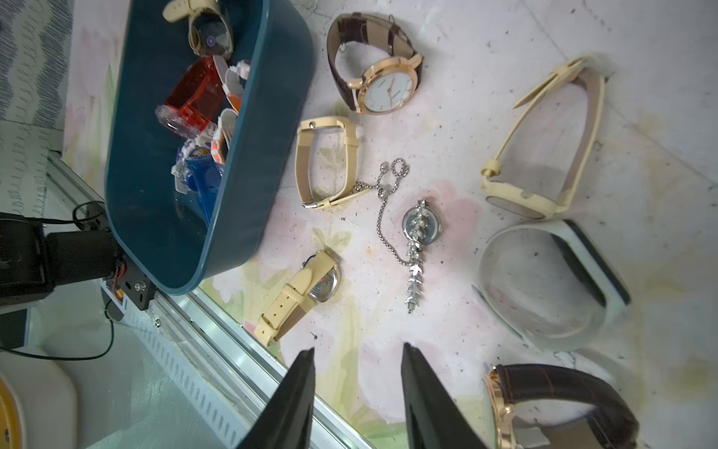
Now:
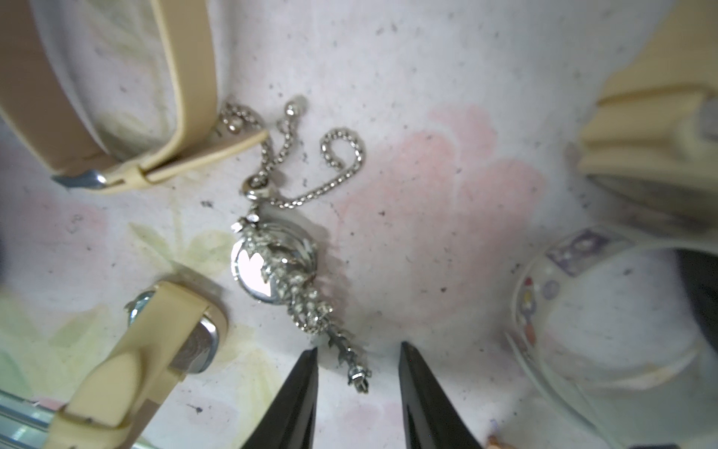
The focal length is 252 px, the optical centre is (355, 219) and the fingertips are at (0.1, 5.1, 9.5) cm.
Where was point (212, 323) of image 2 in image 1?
[335, 273]
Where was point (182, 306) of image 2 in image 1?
[326, 260]
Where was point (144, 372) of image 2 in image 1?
[311, 278]
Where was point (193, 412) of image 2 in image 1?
[312, 338]
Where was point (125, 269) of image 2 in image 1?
[305, 248]
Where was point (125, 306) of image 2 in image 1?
[301, 264]
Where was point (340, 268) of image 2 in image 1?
[394, 249]
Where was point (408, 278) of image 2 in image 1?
[425, 255]
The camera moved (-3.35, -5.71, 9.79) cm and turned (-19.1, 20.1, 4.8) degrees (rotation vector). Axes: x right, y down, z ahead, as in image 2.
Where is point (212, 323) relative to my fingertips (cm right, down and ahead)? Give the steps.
Match in image 1: (335, 273)
Lens distortion: small
With the camera's turn undone = (335, 273) rotated by (19.1, -20.1, -4.8) degrees = (241, 194)
Parallax in y = 194 - 323 = -129 px
Pixels from centre = 194 - 219 = -25 px
Depth = (focal length * move down - pixels from centre * move ahead) / parallax = (252 * (-5.71) - (-25) * 9.79) / (-129) = (-1438.92 - (-244.75)) / (-129) = -1194.17 / (-129) = 9.3 cm
Right of the camera ~ -5.3 cm
Down from the camera ~ 3.6 cm
From the fingertips = (right, down, depth) - fingertips = (-5.3, 3.6, 9.3) - (0.1, 5.1, 9.5) = (-5.4, -1.5, -0.2) cm
Between the fingers? no
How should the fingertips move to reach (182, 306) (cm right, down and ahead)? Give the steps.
Match in image 1: (326, 260)
Lens distortion: small
With the camera's turn undone = (326, 260) rotated by (19.1, -20.1, -4.8) degrees = (228, 181)
Parallax in y = 181 - 306 = -125 px
Pixels from centre = 181 - 219 = -38 px
Depth = (focal length * move down - pixels from centre * move ahead) / parallax = (252 * (-5.71) - (-38) * 9.79) / (-125) = (-1438.92 - (-372.02)) / (-125) = -1066.9 / (-125) = 8.5 cm
Right of the camera ~ -5.9 cm
Down from the camera ~ 2.8 cm
From the fingertips = (right, down, depth) - fingertips = (-5.9, 2.8, 8.5) - (0.1, 5.1, 9.5) = (-6.0, -2.3, -1.0) cm
Between the fingers? no
